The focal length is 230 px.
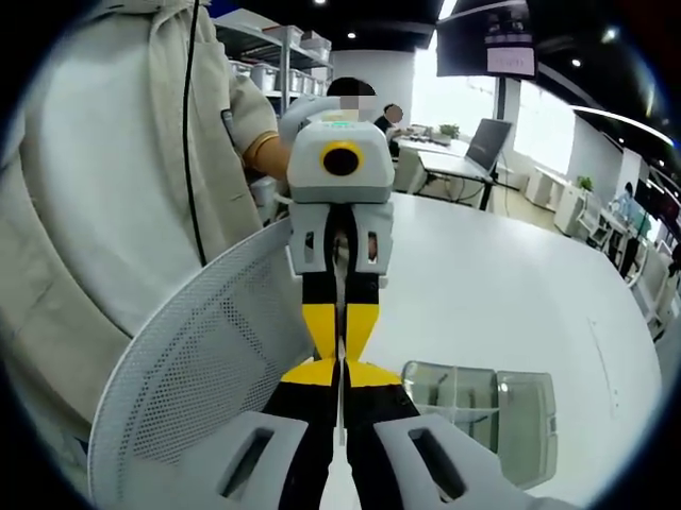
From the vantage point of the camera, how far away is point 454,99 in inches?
126.20

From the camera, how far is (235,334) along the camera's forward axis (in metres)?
0.198

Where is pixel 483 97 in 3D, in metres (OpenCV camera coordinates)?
(2.821, -3.233, 2.892)

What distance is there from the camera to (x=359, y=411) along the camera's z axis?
0.062 metres

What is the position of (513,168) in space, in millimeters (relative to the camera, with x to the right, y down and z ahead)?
(3627, -1934, 3419)

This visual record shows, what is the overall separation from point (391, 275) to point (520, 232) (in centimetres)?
54.3

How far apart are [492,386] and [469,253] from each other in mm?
335

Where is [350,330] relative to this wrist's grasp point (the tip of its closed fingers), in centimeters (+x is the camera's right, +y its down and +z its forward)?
(0.2, -1.9, 0.4)

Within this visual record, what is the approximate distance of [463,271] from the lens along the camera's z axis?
1.324 feet

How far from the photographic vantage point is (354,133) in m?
0.119

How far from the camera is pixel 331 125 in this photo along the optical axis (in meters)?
0.121

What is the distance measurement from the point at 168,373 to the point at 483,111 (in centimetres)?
516.6

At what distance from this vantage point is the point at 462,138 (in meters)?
3.427

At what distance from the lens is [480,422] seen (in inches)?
6.60

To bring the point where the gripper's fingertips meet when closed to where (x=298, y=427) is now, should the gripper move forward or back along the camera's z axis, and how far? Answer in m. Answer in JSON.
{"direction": "back", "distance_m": 0.075}

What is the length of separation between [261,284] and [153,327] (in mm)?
122

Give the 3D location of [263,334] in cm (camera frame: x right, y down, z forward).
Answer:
(-8.4, 8.0, 22.3)

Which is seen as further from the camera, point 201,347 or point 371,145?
point 201,347

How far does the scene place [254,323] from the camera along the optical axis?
8.54 inches

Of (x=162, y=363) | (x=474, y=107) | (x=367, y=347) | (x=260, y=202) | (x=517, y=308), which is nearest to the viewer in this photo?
(x=162, y=363)

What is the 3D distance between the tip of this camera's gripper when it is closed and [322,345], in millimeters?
18

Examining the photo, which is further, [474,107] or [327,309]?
[474,107]

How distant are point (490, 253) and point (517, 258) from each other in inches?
3.56

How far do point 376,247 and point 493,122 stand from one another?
939 mm

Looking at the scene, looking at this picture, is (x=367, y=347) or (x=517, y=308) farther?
(x=517, y=308)

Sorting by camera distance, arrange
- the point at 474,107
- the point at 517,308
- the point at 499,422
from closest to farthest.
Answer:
the point at 499,422 < the point at 517,308 < the point at 474,107

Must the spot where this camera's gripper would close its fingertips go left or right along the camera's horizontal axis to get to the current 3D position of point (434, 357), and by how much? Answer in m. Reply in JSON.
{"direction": "right", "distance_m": 0.120}
